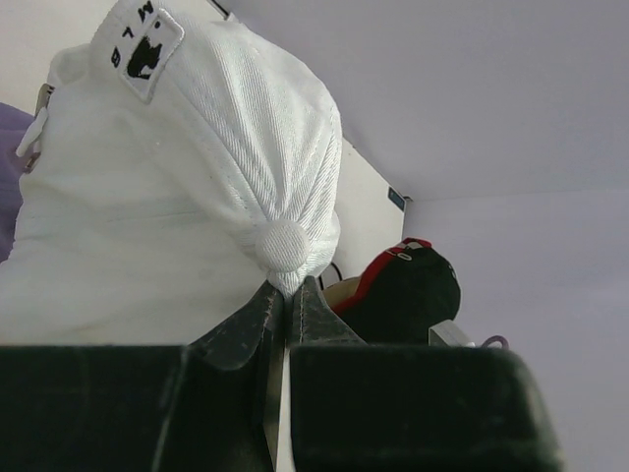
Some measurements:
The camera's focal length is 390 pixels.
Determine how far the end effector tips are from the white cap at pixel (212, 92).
Around 7.3 centimetres.

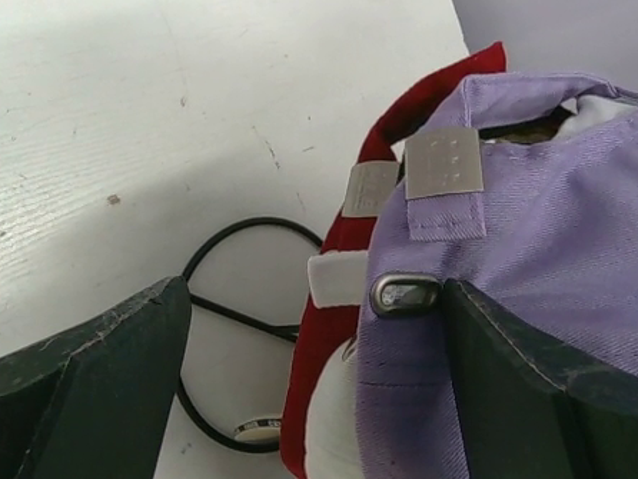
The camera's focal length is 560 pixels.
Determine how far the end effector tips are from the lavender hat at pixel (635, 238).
Around 8.6 centimetres.

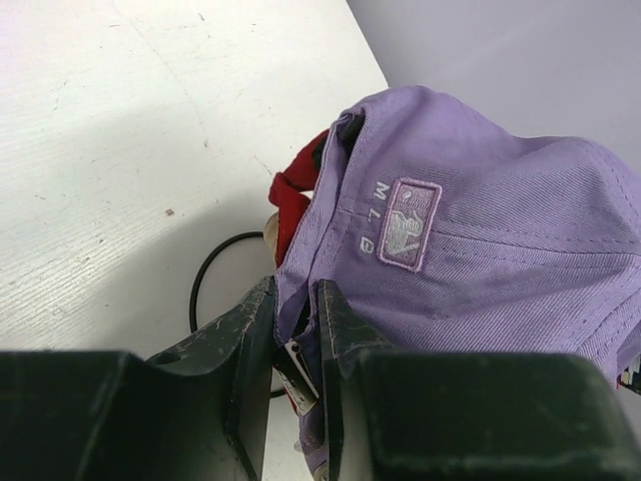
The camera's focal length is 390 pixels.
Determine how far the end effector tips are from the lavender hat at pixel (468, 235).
Around 6.4 centimetres.

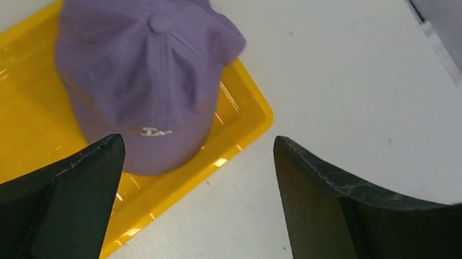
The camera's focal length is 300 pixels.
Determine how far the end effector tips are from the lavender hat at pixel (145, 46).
Around 11.2 centimetres.

